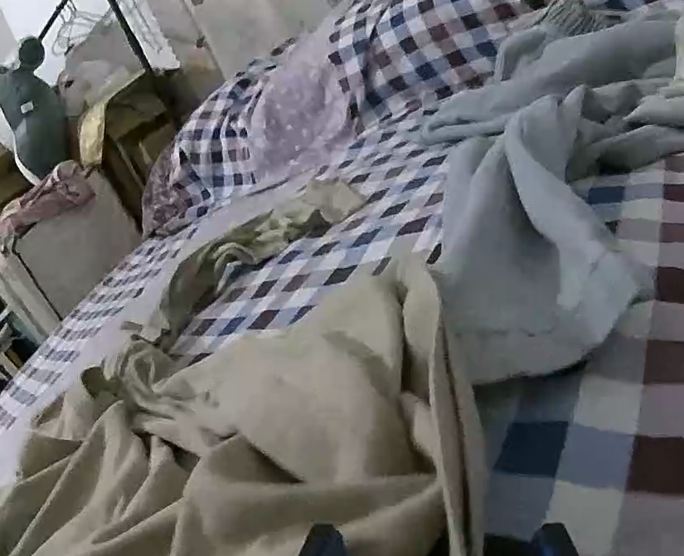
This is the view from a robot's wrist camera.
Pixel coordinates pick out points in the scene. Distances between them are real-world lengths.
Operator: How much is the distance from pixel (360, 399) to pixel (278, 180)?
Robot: 28.3 in
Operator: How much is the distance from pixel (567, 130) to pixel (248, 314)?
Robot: 11.4 in
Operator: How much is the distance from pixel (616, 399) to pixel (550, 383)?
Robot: 1.2 in
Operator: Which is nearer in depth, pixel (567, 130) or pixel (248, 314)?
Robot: Pixel (567, 130)
